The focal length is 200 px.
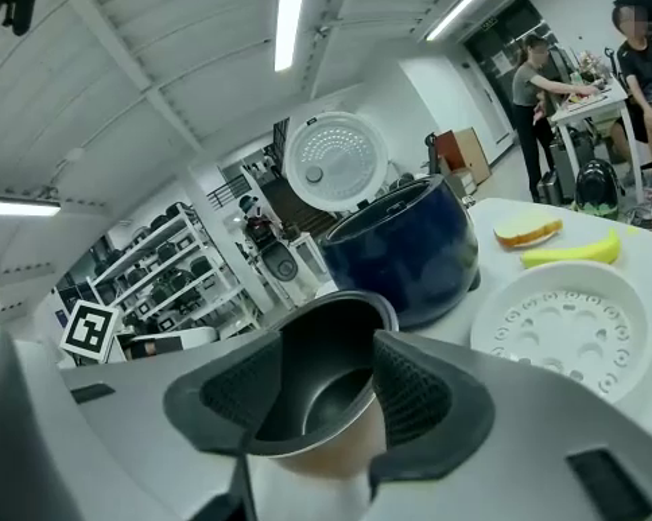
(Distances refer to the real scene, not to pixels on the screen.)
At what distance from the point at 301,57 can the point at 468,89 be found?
122.73 inches

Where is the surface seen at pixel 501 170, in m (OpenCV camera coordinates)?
(2.899, -1.377, 2.510)

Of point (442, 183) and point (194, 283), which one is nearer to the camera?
point (442, 183)

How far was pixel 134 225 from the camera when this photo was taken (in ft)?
9.31

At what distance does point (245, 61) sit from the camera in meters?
1.55

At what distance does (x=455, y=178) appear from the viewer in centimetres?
240.8

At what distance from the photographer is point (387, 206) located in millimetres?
474

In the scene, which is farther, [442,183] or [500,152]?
[500,152]

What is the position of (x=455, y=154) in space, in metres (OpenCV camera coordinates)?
(1.962, -1.533, 2.477)

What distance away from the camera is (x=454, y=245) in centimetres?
27.3

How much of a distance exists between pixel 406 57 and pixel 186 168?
3996 mm

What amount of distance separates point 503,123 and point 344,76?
342.4 centimetres

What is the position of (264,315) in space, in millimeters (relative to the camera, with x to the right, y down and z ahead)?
(-933, 861, 3058)

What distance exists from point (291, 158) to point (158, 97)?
207.3 cm

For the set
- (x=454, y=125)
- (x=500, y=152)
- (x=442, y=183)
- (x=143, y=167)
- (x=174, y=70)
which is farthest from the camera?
(x=500, y=152)

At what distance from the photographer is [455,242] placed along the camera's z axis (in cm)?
27.4

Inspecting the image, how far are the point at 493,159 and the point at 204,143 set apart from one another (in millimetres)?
5049

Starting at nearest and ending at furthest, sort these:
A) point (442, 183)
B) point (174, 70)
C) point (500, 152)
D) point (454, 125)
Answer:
1. point (442, 183)
2. point (174, 70)
3. point (454, 125)
4. point (500, 152)

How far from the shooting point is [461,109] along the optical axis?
252.2 cm

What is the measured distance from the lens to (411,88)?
2.35 metres

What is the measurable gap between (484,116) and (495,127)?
361 mm

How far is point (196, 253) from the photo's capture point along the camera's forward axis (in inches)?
102.58

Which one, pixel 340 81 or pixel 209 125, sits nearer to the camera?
pixel 209 125
